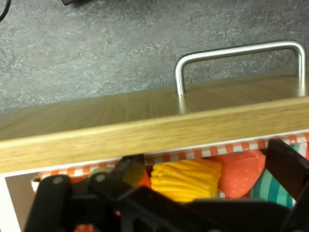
Operator: Find the distance between point <17, 48> and the camera.
(A) 33.7 cm (B) 20.6 cm (C) 89.8 cm (D) 55.0 cm
Robot: (C) 89.8 cm
Operator: Is the camera more than 200 cm away from point <64, 70>?
(A) Yes (B) No
Robot: (B) No
Operator: Quick one: point <151, 132> nearer the lens than point <264, 144>?
(A) No (B) Yes
Robot: (B) Yes
Operator: How far off is point <264, 144> from point <151, 132>?
(A) 5.1 cm (B) 8.0 cm
Robot: (B) 8.0 cm
Operator: how far away is point <134, 33> from point <64, 70>
(A) 30.7 cm (B) 53.1 cm (C) 10.2 cm (D) 17.7 cm
Robot: (A) 30.7 cm
Operator: Estimate depth: point <245, 34>.
(A) 92.4 cm (B) 357.7 cm (C) 227.8 cm (D) 145.0 cm
Robot: (A) 92.4 cm
